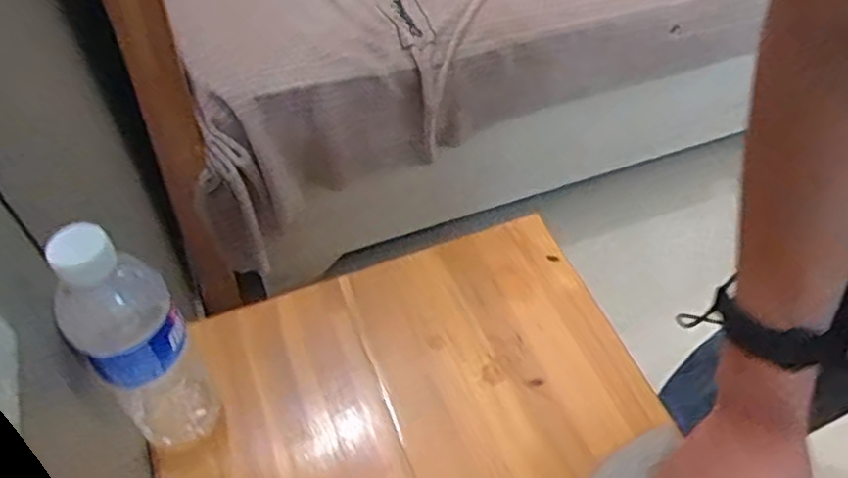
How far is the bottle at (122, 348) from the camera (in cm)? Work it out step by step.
Endpoints: (70, 223), (182, 444)
Physical span ≈ 16.8 cm
Span in pixels = √((182 − 70)² + (444 − 223)²) = 248 px
Focal length ≈ 660 px
Distance = focal length × physical span / span in pixels = 660 × 16.8 / 248 = 44.7 cm
